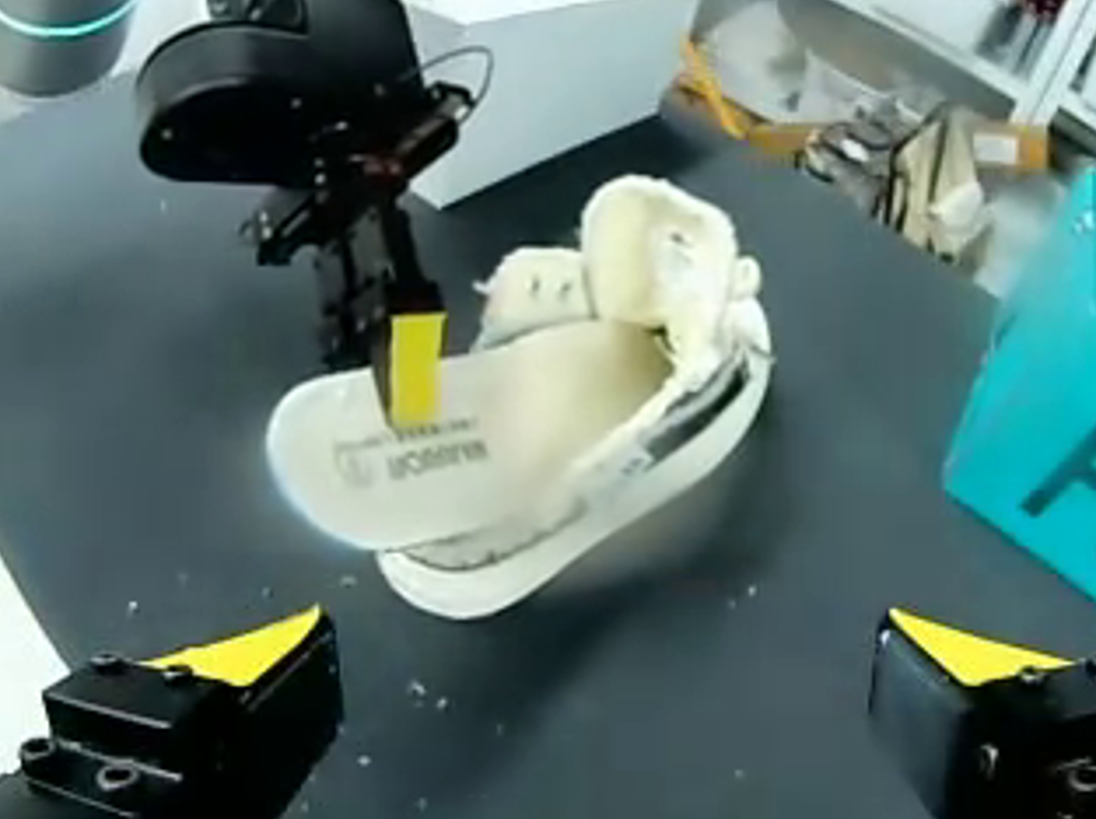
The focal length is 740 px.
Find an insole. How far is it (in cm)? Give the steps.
Pixel: (526, 404)
Opposite edges: (457, 358), (492, 523)
Size in pixels = √((492 - 457)² + (523 - 358)²) = 169 px
True size ≈ 6.5 cm
Depth = focal length · true size / size in pixels = 740 · 6.5 / 169 = 28.5 cm
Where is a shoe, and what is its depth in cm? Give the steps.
Pixel: (614, 379)
Opposite edges: (483, 321), (618, 525)
Size in pixels = √((618 - 483)² + (525 - 321)²) = 245 px
True size ≈ 10.7 cm
Depth = focal length · true size / size in pixels = 740 · 10.7 / 245 = 32.3 cm
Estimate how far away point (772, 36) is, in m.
2.331
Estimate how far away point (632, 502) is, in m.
0.318
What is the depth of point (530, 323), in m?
0.324
